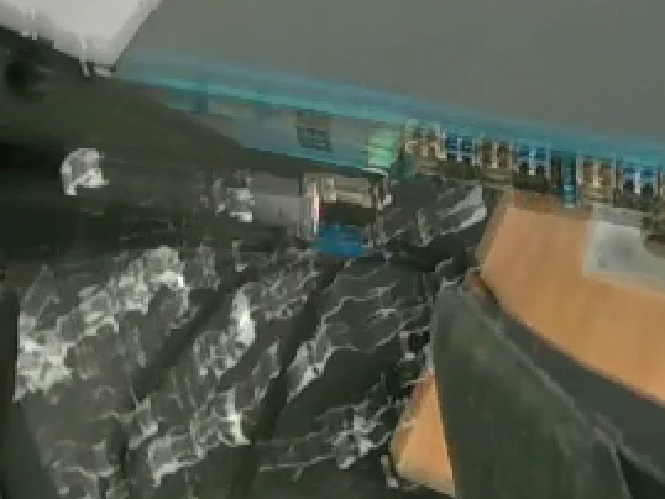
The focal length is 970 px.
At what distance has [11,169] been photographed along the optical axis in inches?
7.54

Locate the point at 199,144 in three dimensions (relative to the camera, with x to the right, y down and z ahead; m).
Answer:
(-0.030, -0.024, 0.215)

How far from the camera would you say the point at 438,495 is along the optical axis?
24.71 inches

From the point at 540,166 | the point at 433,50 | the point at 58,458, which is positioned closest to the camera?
the point at 540,166

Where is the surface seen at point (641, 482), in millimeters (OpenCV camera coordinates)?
(24, 18, 80)

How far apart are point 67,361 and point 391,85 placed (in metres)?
0.43

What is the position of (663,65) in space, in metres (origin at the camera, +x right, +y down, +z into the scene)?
(0.124, -0.070, 0.372)

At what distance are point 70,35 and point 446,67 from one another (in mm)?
597

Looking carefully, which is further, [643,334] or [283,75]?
[643,334]

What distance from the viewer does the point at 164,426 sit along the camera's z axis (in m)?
0.69

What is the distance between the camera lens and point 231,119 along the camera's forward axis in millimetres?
429

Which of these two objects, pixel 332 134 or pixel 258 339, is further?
pixel 258 339

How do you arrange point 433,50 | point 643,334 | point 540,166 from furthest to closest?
point 643,334 → point 433,50 → point 540,166

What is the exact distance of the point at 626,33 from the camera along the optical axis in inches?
15.17

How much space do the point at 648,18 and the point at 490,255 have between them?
32.7 cm

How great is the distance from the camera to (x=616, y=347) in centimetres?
64.4

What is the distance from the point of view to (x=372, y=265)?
0.73 m

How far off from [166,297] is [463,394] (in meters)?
0.63

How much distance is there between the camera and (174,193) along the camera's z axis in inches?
8.30

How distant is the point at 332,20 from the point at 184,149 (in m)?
0.23

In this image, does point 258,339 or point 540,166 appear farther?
point 258,339

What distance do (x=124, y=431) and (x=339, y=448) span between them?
0.515 ft

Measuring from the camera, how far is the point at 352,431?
662mm
